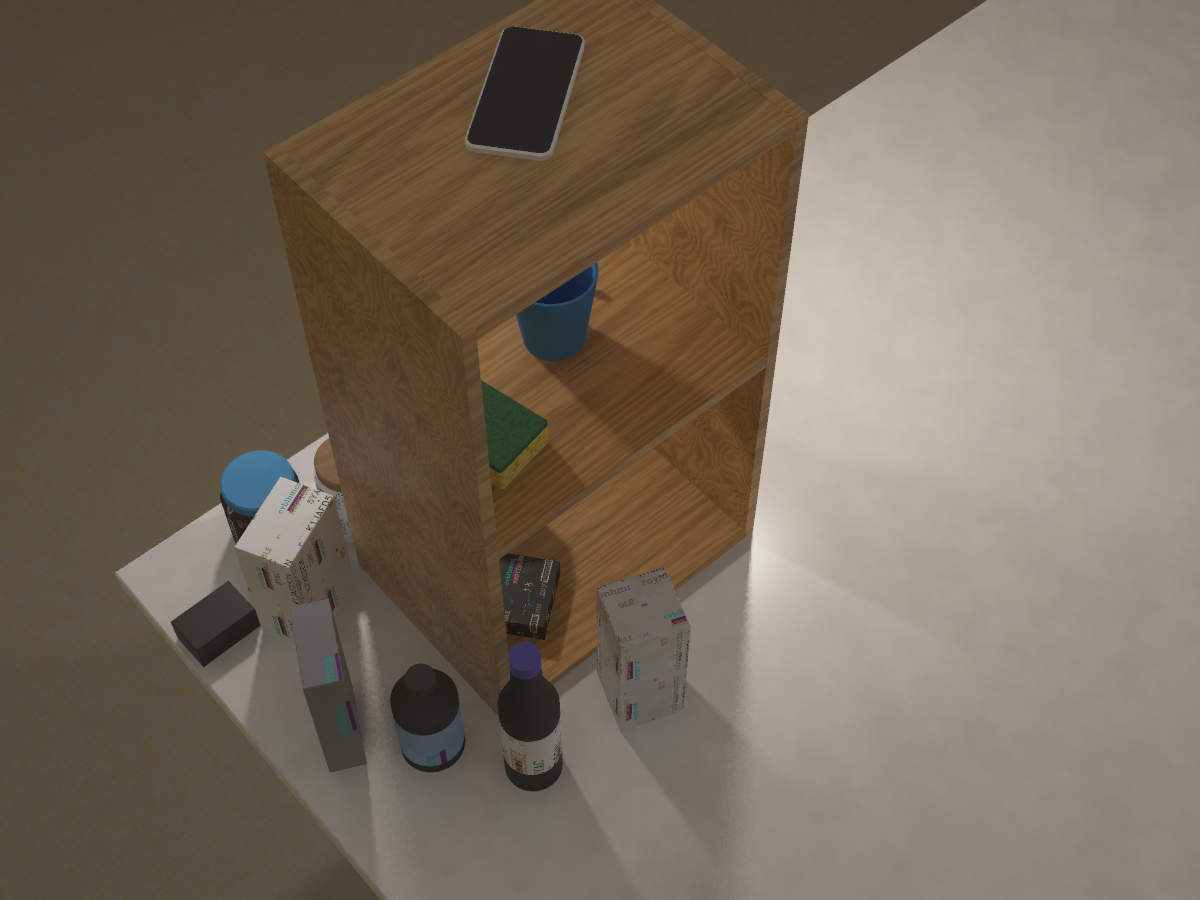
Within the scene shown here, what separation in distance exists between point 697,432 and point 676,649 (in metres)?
0.287

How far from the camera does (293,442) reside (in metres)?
2.746

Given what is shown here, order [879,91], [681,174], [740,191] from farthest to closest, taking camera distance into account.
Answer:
[879,91]
[740,191]
[681,174]

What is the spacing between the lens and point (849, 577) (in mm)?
1813

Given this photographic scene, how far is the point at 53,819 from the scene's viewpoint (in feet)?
7.722

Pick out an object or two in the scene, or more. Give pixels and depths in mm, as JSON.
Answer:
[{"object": "box", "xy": [294, 555], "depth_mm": 1631}]

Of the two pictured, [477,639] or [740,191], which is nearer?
[740,191]

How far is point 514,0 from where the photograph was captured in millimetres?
3414

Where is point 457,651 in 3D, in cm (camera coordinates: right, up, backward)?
(-14.8, -21.0, -169.9)

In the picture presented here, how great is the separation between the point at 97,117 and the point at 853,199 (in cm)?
172.4

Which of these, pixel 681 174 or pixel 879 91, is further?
pixel 879 91

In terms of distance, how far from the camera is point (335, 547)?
5.653 feet

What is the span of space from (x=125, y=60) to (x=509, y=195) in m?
2.287

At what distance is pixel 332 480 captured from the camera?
1752 mm

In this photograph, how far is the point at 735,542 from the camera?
6.019ft

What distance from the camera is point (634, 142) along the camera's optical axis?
51.93 inches

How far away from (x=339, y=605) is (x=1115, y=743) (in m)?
0.837

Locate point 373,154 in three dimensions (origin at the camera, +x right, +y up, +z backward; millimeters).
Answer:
(-182, 238, -1312)
